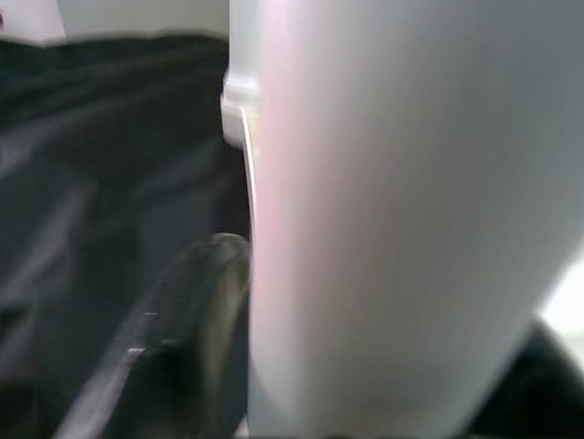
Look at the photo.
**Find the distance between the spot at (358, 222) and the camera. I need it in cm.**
5.1 cm

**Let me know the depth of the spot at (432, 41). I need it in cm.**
4.2 cm

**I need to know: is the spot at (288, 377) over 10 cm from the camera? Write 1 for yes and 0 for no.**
0

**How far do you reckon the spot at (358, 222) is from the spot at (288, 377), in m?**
0.031 m

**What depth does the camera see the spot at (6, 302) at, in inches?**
6.3 in

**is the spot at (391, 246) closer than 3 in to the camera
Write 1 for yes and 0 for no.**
1

